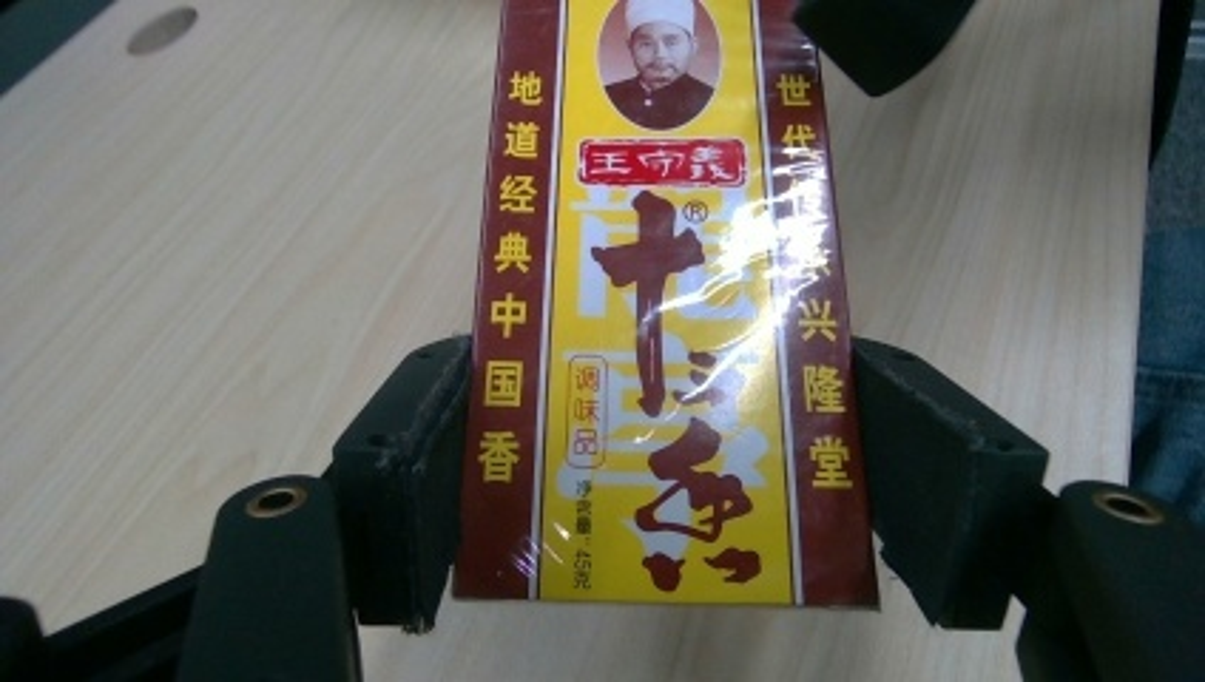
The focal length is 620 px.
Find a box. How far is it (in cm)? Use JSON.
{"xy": [663, 453], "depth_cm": 8.3}
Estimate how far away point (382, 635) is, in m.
0.166
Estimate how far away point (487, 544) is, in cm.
8.1
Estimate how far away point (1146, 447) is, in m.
0.229
